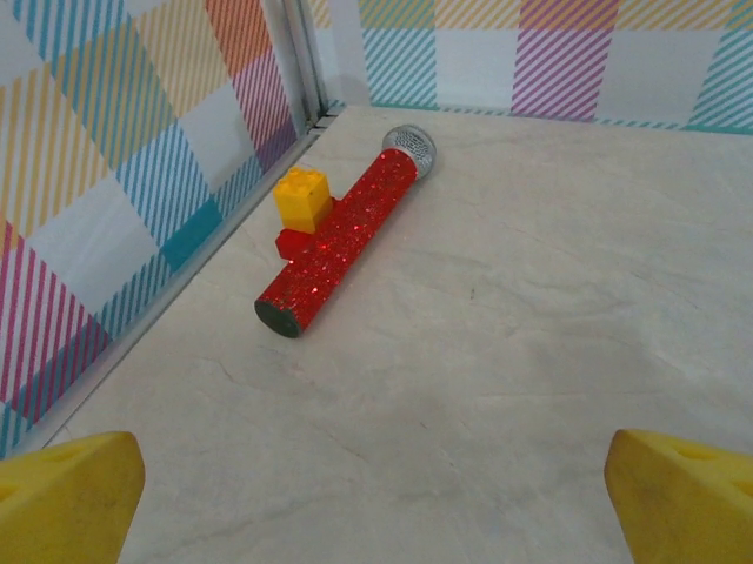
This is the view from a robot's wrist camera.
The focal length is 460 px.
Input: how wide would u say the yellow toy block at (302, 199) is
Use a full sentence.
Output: Edge to edge, the yellow toy block at (302, 199) spans 0.048 m.
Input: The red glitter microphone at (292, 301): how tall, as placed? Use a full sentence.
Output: The red glitter microphone at (292, 301) stands 0.048 m high.
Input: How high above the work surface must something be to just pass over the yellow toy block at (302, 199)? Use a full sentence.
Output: Measured up from the work surface, the highest point of the yellow toy block at (302, 199) is at 0.062 m.
